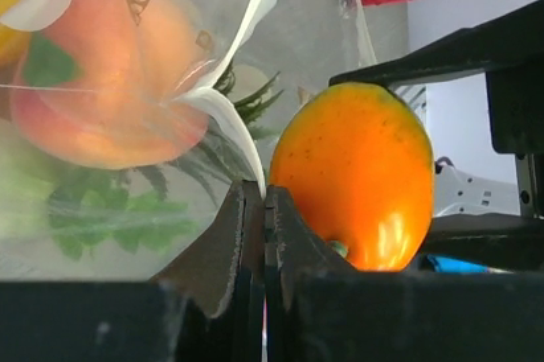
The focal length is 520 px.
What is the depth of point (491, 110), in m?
0.239
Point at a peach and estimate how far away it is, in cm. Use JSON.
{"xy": [111, 116], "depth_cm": 16.4}
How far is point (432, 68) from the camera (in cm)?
19.9
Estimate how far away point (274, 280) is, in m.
0.078
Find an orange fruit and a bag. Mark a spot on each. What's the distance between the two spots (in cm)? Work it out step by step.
Orange fruit: pixel (354, 160), depth: about 16.5 cm
Bag: pixel (70, 77), depth: about 16.8 cm
Offset in the image plane: about 9.5 cm
Depth offset = 16.8 - 16.5 = 0.3 cm
Straight-line distance = sqrt(offset in the image plane^2 + depth offset^2) = sqrt(9.5^2 + 0.3^2) = 9.5 cm
